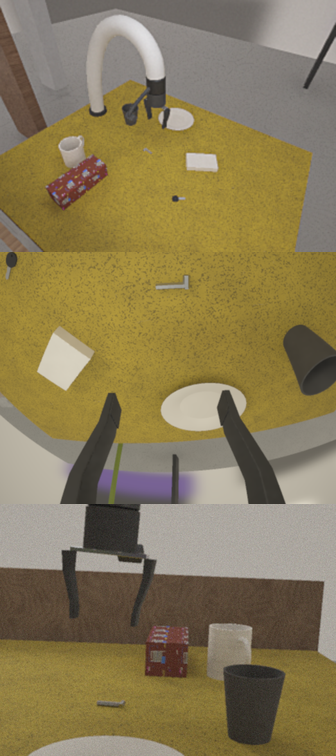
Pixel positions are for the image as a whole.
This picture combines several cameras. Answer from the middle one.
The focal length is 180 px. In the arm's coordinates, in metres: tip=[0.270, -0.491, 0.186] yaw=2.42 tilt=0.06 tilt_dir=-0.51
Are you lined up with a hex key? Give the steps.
Hex key: at (175, 285)
Going straight down, the gripper lands at: (172, 318)
Offset right in the image ≈ 0.003 m
Offset up in the image ≈ 0.049 m
Image right, in the arm's axes = (cos(yaw), sin(yaw)) = (cos(2.42), sin(2.42)) = (-0.751, 0.661)
Image up, in the arm's axes = (-sin(yaw), cos(yaw)) = (-0.661, -0.751)
Move = offset right × image right + offset up × image up = 0.003 × (-0.751, 0.661) + 0.049 × (-0.661, -0.751) = (-0.035, -0.035) m
New position = tip + move = (0.270, -0.491) + (-0.035, -0.035) = (0.235, -0.526) m
Length of the move = √((-0.035)² + (-0.035)²) = 0.049 m
Lined up (within 0.02 m)? 0.049 ≥ 0.02, so no
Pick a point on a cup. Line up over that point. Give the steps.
Cup: at (309, 355)
Going straight down, the gripper lands at: (172, 318)
Offset right in the image ≈ 0.175 m
Offset up in the image ≈ 0.002 m
Image right, in the arm's axes = (cos(yaw), sin(yaw)) = (cos(2.42), sin(2.42)) = (-0.751, 0.661)
Image up, in the arm's axes = (-sin(yaw), cos(yaw)) = (-0.661, -0.751)
Move = offset right × image right + offset up × image up = 0.175 × (-0.751, 0.661) + 0.002 × (-0.661, -0.751) = (-0.133, 0.114) m
New position = tip + move = (0.270, -0.491) + (-0.133, 0.114) = (0.137, -0.377) m
Length of the move = √((-0.133)² + 0.114²) = 0.175 m
Lined up before moving (within 0.02 m)? 0.175 ≥ 0.02, so no
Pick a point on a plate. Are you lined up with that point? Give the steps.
Plate: at (198, 406)
Going straight down, the gripper lands at: (172, 318)
Offset right in the image ≈ 0.055 m
Offset up in the image ≈ -0.198 m
Image right, in the arm's axes = (cos(yaw), sin(yaw)) = (cos(2.42), sin(2.42)) = (-0.751, 0.661)
Image up, in the arm's axes = (-sin(yaw), cos(yaw)) = (-0.661, -0.751)
Move = offset right × image right + offset up × image up = 0.055 × (-0.751, 0.661) + (-0.198) × (-0.661, -0.751) = (0.090, 0.185) m
New position = tip + move = (0.270, -0.491) + (0.090, 0.185) = (0.360, -0.306) m
Length of the move = √(0.090² + 0.185²) = 0.206 m
Lined up (within 0.02 m)? 0.206 ≥ 0.02, so no
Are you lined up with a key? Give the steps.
Key: at (10, 262)
Going straight down, the gripper lands at: (172, 318)
Offset right in the image ≈ -0.240 m
Offset up in the image ≈ 0.122 m
Image right, in the arm's axes = (cos(yaw), sin(yaw)) = (cos(2.42), sin(2.42)) = (-0.751, 0.661)
Image up, in the arm's axes = (-sin(yaw), cos(yaw)) = (-0.661, -0.751)
Move = offset right × image right + offset up × image up = -0.240 × (-0.751, 0.661) + 0.122 × (-0.661, -0.751) = (0.100, -0.250) m
New position = tip + move = (0.270, -0.491) + (0.100, -0.250) = (0.370, -0.741) m
Length of the move = √(0.100² + (-0.250)²) = 0.269 m
Lined up (within 0.02 m)? 0.269 ≥ 0.02, so no
